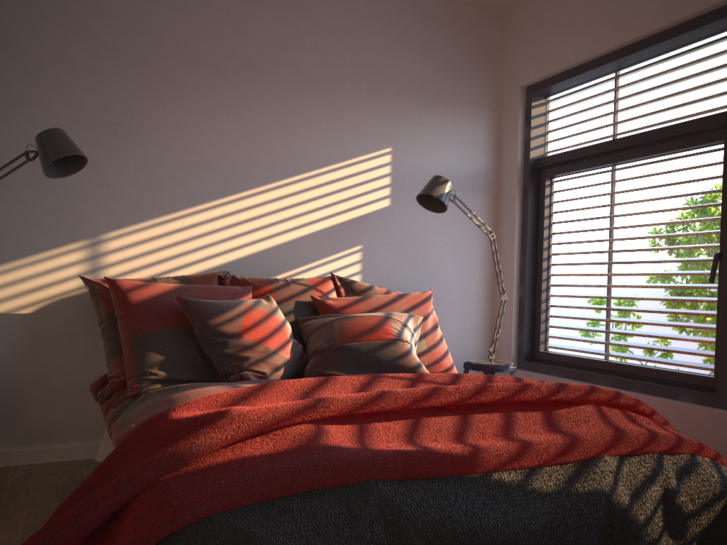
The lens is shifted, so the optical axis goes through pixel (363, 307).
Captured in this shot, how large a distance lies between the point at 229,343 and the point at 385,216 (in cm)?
167

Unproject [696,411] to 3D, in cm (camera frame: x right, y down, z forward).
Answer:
(163, 51, 308)

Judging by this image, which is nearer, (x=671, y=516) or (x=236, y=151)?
(x=671, y=516)

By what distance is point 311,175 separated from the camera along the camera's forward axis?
12.7 ft

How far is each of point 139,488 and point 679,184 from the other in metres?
3.10

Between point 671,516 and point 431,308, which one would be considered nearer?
point 671,516

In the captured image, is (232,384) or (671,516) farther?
(232,384)

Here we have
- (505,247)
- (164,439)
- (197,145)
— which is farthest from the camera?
(505,247)

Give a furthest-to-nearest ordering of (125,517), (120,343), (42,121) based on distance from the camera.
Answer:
(42,121), (120,343), (125,517)

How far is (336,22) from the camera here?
3.89 m

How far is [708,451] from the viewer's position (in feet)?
7.12

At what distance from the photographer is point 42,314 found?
3246 millimetres

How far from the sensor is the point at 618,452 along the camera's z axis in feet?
6.49

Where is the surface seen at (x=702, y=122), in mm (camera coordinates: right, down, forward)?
(1718, -936, 3185)

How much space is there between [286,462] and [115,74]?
2.66m

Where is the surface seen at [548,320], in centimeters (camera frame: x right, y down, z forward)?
(126, 9, 427)

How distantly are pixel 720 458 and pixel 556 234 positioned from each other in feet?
7.39

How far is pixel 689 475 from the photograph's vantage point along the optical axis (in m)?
2.04

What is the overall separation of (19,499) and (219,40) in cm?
259

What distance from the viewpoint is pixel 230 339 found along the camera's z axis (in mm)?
2819

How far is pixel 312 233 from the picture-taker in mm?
3875

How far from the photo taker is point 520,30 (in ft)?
14.1

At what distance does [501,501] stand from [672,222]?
2.35 metres
